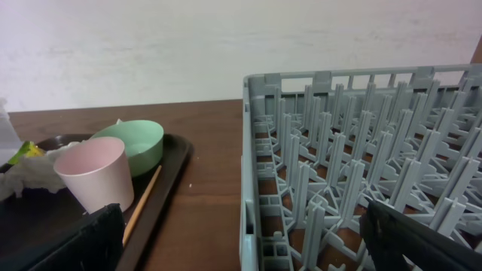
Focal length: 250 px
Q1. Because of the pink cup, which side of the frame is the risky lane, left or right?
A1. left

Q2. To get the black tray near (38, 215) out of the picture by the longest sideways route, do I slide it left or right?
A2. right

